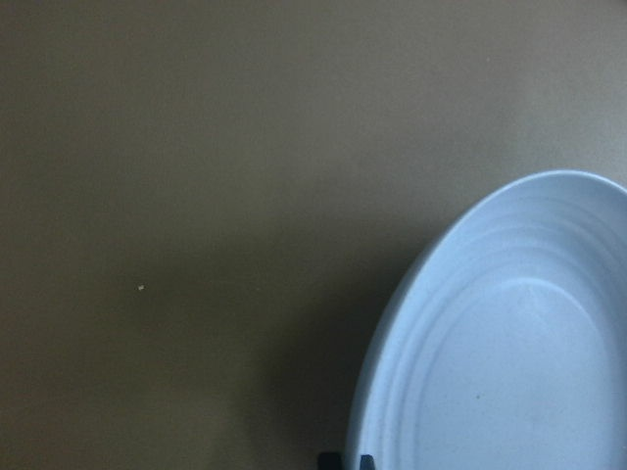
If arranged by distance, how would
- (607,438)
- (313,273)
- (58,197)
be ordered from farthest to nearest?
(607,438) → (313,273) → (58,197)

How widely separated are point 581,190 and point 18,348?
22.9 centimetres

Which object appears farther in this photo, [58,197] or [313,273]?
[313,273]

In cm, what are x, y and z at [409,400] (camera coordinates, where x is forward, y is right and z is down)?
(18.2, 3.8, 6.5)

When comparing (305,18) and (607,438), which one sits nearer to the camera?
(305,18)

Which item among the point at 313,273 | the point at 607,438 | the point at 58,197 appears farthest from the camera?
the point at 607,438

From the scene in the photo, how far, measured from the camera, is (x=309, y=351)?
0.620ft

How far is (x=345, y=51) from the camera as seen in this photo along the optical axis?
20.7 cm

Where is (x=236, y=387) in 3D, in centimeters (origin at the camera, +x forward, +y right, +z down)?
(18.0, -3.0, 5.9)

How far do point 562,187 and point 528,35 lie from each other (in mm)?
99

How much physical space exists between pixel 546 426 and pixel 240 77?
20.9 centimetres

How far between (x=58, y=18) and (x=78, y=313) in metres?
0.111

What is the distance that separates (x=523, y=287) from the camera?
20.6 centimetres

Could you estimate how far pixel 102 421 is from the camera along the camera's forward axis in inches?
6.47

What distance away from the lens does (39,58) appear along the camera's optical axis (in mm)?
168

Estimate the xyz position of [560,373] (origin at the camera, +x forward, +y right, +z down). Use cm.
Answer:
(21.5, 11.7, 6.4)

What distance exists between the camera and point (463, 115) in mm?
224

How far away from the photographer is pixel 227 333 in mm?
180

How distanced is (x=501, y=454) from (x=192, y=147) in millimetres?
188

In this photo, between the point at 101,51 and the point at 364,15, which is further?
the point at 364,15

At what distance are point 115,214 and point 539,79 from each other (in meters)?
0.220

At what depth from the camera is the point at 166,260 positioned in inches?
6.92

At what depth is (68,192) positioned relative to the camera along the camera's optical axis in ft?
0.548
